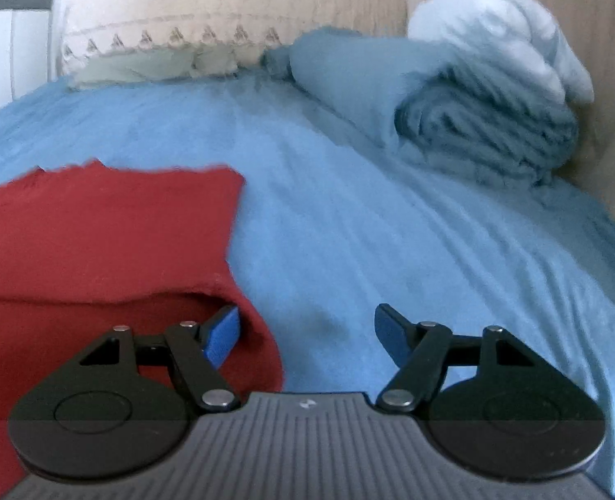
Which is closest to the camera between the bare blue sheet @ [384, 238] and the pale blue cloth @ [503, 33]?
The bare blue sheet.
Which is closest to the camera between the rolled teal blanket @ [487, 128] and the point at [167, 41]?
The rolled teal blanket @ [487, 128].
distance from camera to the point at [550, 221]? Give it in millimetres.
Its depth is about 364 mm.
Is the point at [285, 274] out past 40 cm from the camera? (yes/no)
no
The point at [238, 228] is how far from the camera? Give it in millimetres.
228 mm.
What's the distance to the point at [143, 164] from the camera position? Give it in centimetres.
I'd say 30.5 cm.
